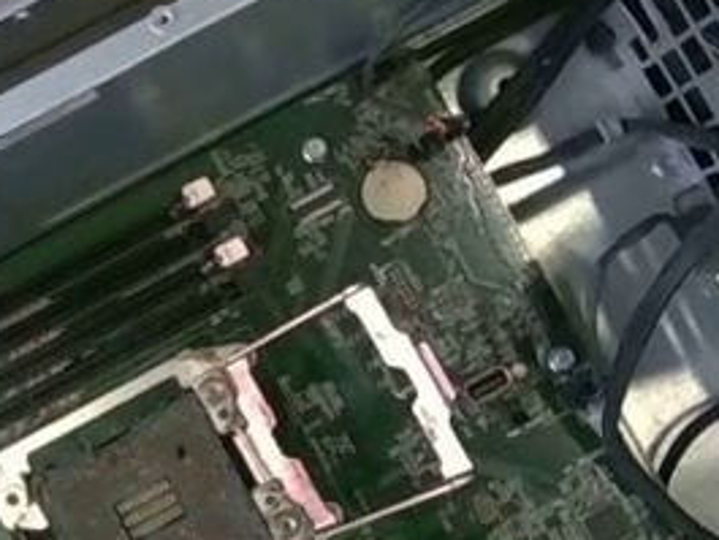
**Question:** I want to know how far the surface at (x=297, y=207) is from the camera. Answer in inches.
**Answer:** Roughly 13.4 in.

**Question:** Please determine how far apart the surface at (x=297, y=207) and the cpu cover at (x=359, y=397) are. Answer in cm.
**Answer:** I get 6.2 cm.

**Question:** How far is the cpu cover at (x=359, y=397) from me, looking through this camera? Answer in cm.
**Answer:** Around 33.9 cm.

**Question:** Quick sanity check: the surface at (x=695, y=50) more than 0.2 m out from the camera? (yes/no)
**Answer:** yes

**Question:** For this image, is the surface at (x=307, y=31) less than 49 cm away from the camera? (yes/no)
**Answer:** yes

